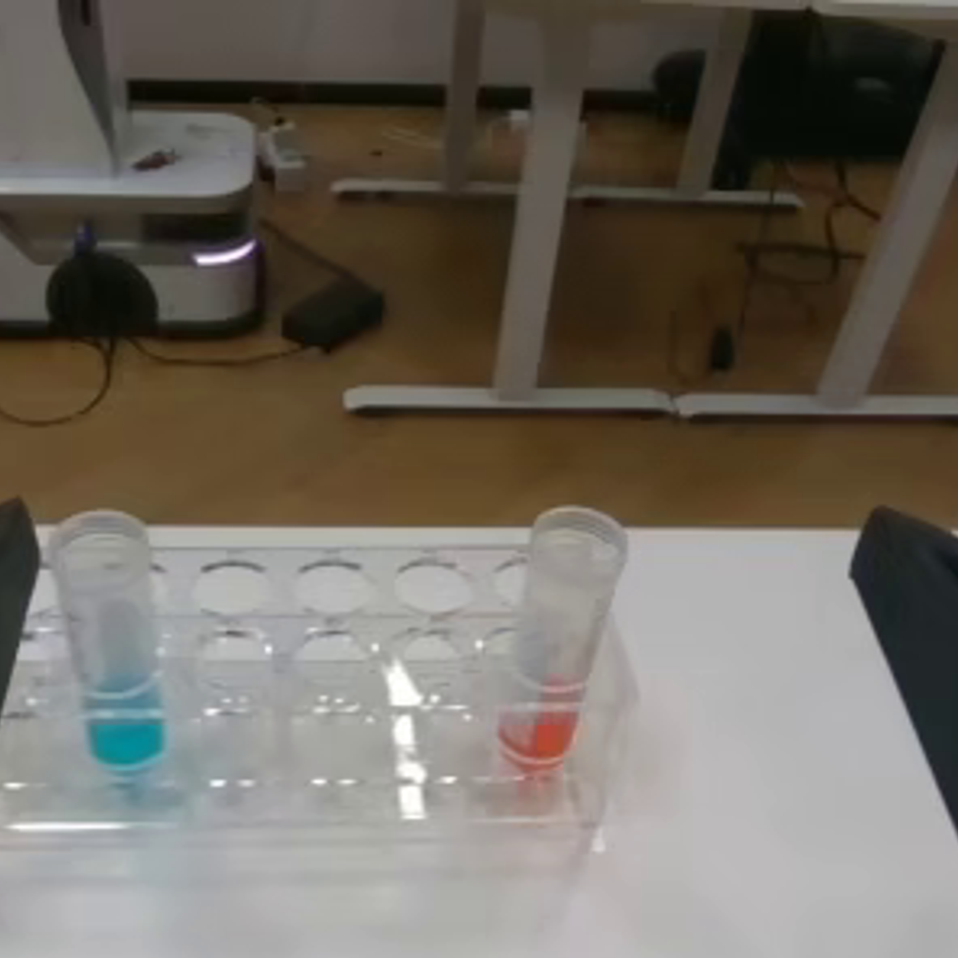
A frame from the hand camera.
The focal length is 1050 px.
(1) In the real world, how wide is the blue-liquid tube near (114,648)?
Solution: 26 mm
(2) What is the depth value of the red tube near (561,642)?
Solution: 338 mm
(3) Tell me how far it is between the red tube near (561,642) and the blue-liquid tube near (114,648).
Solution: 143 mm
